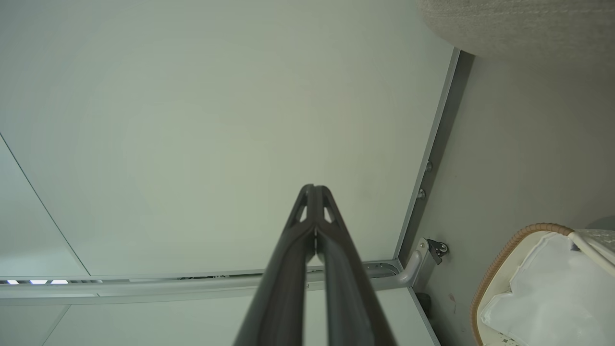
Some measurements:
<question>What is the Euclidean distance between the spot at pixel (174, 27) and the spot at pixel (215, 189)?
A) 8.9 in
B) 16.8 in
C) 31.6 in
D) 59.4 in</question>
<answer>B</answer>
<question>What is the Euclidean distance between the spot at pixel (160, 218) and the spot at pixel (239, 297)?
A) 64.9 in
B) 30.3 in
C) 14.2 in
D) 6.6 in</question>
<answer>C</answer>
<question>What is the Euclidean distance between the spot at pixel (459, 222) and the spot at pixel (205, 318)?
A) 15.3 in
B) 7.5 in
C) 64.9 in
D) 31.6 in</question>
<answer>D</answer>
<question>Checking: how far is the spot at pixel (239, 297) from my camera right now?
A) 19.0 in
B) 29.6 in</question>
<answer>B</answer>
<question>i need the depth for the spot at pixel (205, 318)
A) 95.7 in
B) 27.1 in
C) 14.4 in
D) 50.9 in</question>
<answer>B</answer>
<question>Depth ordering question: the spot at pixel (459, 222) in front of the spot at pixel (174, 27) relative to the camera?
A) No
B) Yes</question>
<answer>A</answer>
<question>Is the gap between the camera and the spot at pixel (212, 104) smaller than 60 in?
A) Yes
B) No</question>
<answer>A</answer>
